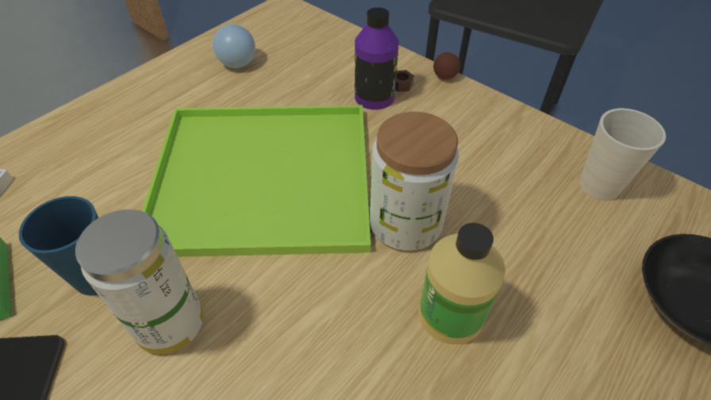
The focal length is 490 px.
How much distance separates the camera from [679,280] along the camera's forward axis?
548mm

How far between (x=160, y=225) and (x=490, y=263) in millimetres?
391

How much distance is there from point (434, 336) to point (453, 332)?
2.9cm

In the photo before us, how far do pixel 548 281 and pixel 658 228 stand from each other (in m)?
0.168

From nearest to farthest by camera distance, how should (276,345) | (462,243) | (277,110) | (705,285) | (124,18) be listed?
(462,243)
(276,345)
(705,285)
(277,110)
(124,18)

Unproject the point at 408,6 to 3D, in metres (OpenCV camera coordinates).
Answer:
(0.247, -0.905, 2.314)

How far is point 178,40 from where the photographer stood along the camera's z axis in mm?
2126

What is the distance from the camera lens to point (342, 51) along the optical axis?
841 millimetres

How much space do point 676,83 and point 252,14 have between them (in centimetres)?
178.1

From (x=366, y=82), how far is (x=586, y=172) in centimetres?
31.8

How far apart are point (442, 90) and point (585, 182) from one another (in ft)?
0.847

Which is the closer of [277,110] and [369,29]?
[369,29]

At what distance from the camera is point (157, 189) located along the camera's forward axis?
2.078 feet

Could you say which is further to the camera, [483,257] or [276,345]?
[276,345]

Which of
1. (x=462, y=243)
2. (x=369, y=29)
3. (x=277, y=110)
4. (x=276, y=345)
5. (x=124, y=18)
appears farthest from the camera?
(x=124, y=18)

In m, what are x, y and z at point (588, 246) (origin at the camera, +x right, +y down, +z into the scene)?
(0.275, 0.055, 0.582)

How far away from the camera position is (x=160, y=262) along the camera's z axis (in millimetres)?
408

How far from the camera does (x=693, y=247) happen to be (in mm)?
556

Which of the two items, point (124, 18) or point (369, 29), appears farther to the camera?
point (124, 18)

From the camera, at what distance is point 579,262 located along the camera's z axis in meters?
0.568

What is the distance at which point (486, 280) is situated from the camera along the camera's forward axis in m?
0.428

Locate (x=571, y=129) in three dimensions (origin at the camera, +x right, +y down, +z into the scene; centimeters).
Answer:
(31.3, -10.2, 71.4)

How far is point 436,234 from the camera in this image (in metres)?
0.568
